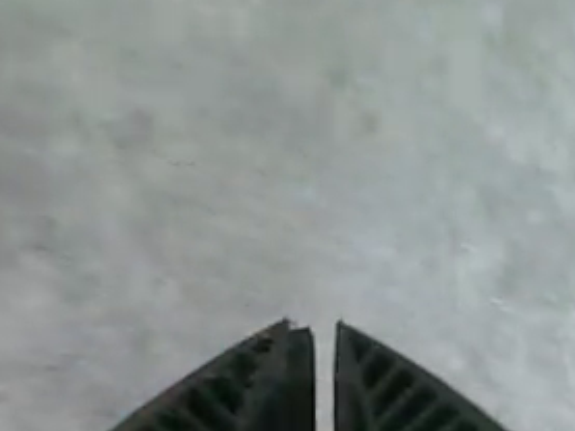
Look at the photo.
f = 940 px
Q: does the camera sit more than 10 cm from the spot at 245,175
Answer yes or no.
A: yes
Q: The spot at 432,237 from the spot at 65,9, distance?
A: That's roughly 9.2 cm.
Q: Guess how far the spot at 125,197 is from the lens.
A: Roughly 21.4 cm from the viewpoint.
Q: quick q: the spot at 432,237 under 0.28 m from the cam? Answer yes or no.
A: yes
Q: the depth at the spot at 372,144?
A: Maybe 20.4 cm.
